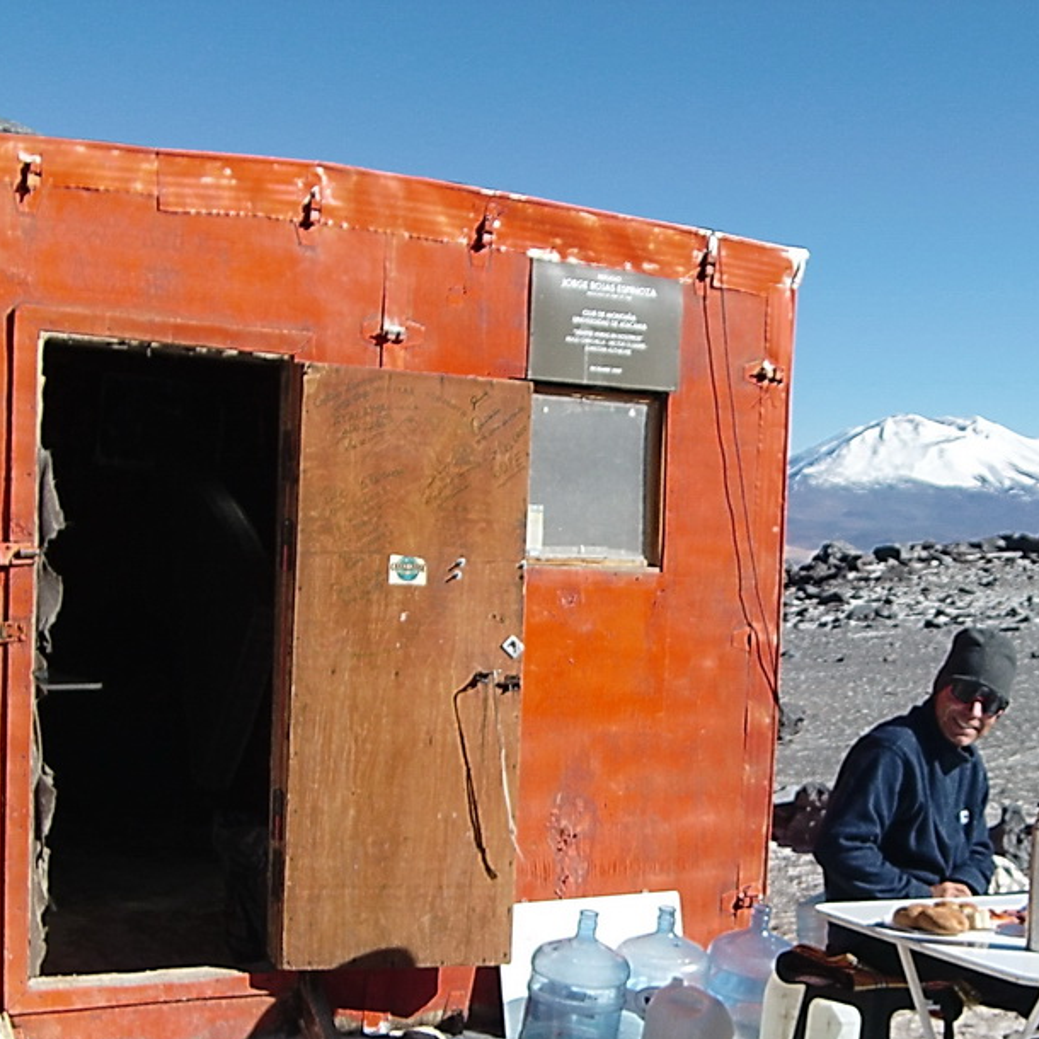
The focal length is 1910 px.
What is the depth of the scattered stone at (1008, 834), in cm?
1084.4
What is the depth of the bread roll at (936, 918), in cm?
500.8
